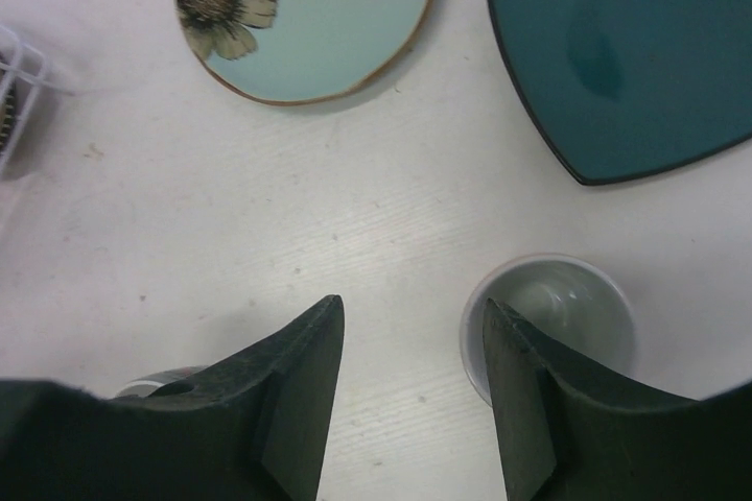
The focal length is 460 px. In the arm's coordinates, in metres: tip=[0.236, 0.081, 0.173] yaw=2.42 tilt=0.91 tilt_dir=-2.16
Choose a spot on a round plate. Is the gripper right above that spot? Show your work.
Round plate: pixel (292, 51)
Going straight down, the gripper lands at: (455, 283)
Offset right in the image ≈ -0.122 m
Offset up in the image ≈ 0.172 m
Image right, in the arm's axes = (cos(yaw), sin(yaw)) = (cos(2.42), sin(2.42)) = (-0.751, 0.661)
Image up, in the arm's axes = (-sin(yaw), cos(yaw)) = (-0.661, -0.751)
Move = offset right · image right + offset up · image up = -0.122 · (-0.751, 0.661) + 0.172 · (-0.661, -0.751) = (-0.022, -0.210) m
New position = tip + move = (0.236, 0.081) + (-0.022, -0.210) = (0.214, -0.129) m
Length of the move = √((-0.022)² + (-0.210)²) = 0.211 m
Lined up (within 0.02 m)? 0.211 ≥ 0.02, so no
